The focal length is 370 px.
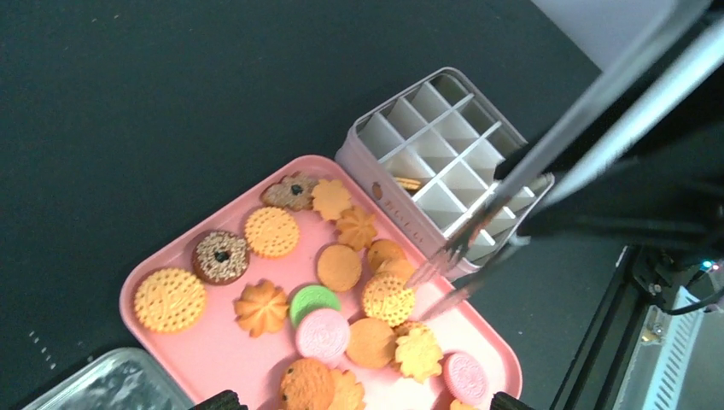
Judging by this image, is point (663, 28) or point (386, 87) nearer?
point (663, 28)

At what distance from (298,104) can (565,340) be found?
1.267 feet

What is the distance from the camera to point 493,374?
0.350 m

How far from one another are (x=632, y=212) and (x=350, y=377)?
231 millimetres

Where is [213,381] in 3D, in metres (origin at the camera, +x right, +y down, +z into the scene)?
(-0.110, 0.127, 0.269)

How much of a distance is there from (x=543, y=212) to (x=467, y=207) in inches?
8.27

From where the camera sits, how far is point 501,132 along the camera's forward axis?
1.418 feet

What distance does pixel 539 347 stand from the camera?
38.5 cm

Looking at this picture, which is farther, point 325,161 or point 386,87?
point 386,87

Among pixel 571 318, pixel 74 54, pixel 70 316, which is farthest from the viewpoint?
pixel 571 318

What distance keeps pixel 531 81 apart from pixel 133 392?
0.622 meters

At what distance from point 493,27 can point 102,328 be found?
2.118ft

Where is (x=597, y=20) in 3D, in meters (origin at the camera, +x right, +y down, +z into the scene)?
(0.430, -0.347, 0.682)

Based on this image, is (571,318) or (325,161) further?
(571,318)

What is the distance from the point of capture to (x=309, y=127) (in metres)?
0.393

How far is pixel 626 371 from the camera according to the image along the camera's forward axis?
0.409 metres

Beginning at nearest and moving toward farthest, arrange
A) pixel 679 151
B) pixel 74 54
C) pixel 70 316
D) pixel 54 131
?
pixel 679 151 < pixel 70 316 < pixel 54 131 < pixel 74 54

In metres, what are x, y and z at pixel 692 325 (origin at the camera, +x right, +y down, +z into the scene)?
(0.426, 0.153, 0.478)

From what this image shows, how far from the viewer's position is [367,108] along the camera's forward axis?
1.423 feet

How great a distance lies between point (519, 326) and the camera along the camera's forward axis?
38.6 centimetres

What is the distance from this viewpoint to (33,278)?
10.17 inches

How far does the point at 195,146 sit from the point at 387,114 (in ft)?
0.626

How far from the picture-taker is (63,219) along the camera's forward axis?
0.915 feet
